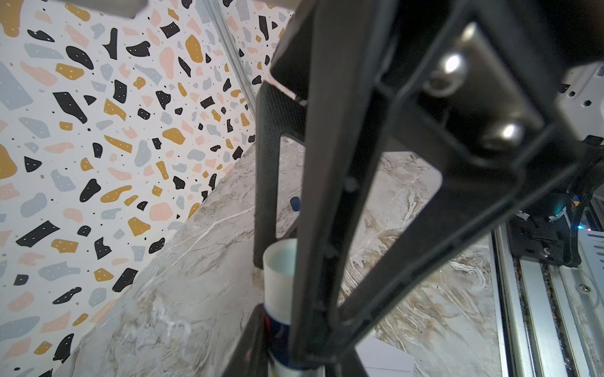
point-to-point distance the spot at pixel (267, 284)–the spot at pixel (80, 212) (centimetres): 59.5
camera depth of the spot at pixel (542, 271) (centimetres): 31.2
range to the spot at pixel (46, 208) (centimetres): 41.5
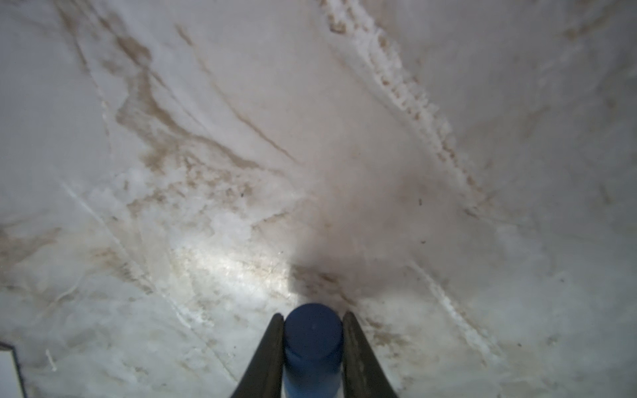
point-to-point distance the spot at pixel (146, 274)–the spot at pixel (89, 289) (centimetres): 3.8
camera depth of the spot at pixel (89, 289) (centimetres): 11.9
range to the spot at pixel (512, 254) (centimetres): 9.1
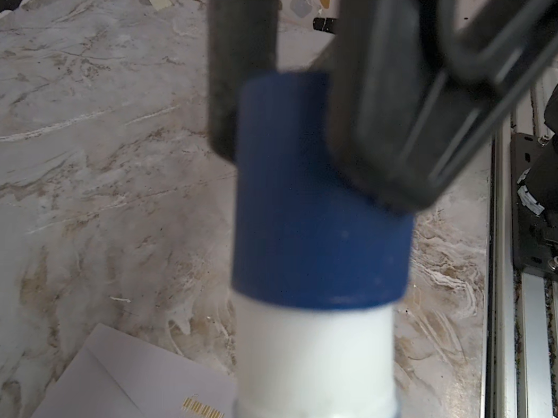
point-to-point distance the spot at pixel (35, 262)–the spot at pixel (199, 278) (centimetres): 14.4
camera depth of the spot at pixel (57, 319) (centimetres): 30.8
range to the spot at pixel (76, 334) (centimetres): 29.9
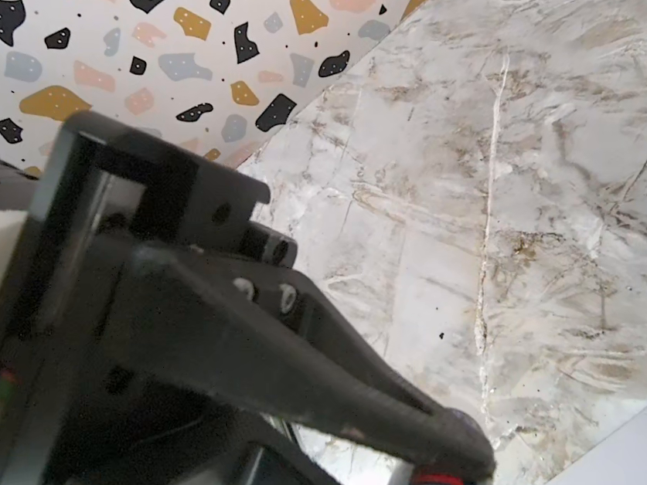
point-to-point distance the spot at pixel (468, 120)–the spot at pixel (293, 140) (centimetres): 22.0
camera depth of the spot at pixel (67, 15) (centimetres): 57.6
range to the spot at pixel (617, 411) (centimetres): 33.0
